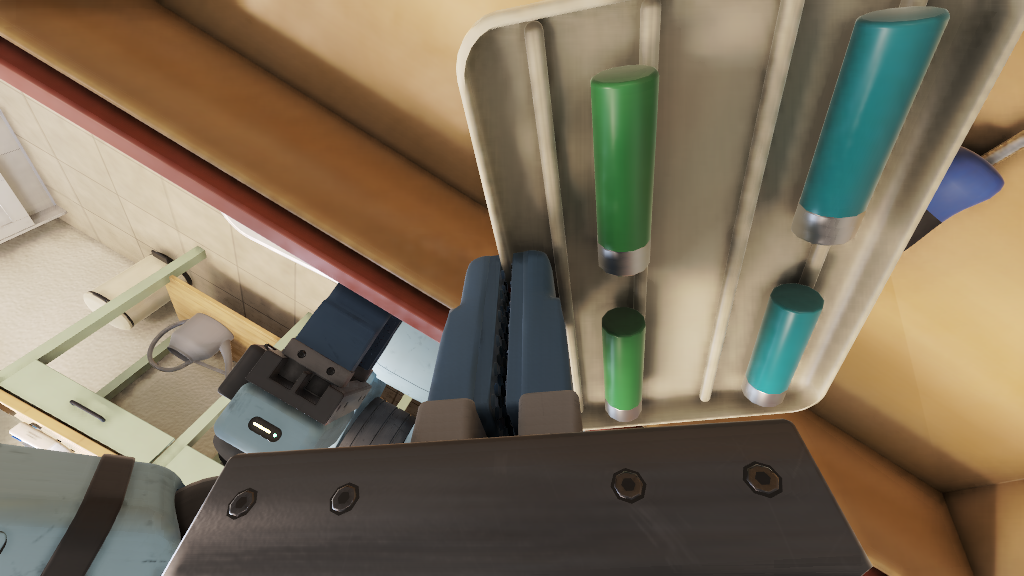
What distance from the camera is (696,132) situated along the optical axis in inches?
3.95

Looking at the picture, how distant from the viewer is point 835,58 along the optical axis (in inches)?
3.53

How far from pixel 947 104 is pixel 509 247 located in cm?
10.8

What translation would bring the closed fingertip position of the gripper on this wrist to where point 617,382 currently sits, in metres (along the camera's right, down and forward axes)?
(0.035, 0.029, 0.010)

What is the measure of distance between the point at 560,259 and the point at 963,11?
0.100 metres

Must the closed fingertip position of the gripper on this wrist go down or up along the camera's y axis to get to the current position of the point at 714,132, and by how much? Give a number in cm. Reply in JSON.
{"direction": "up", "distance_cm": 4.2}

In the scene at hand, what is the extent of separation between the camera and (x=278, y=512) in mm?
63

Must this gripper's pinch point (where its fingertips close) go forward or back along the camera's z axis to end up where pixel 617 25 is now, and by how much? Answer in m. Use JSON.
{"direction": "back", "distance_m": 0.045}

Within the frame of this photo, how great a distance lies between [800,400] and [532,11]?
6.70 inches

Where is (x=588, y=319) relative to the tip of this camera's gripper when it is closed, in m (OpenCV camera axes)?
(0.025, 0.007, 0.011)

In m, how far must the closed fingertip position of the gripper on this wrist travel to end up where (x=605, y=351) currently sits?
0.035

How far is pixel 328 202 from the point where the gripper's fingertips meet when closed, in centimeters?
16.9

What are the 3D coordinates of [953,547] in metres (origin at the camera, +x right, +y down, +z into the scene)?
(0.314, 0.185, 0.288)

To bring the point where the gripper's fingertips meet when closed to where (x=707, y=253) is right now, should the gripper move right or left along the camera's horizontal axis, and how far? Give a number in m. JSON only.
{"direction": "right", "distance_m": 0.058}

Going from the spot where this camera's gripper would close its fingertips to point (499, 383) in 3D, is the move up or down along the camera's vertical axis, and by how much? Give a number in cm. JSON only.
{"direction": "down", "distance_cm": 1.8}

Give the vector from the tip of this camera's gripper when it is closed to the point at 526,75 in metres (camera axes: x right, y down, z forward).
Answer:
(0.002, -0.052, -0.039)

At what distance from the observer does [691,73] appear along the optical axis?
9.2 centimetres

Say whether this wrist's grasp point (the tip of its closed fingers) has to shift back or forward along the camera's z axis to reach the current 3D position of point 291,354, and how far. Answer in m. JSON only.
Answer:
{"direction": "forward", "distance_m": 0.112}

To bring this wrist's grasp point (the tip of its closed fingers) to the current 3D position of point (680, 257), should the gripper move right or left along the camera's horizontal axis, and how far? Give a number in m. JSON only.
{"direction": "right", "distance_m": 0.050}

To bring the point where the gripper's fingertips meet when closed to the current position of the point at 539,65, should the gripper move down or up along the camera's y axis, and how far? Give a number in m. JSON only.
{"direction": "up", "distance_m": 0.052}
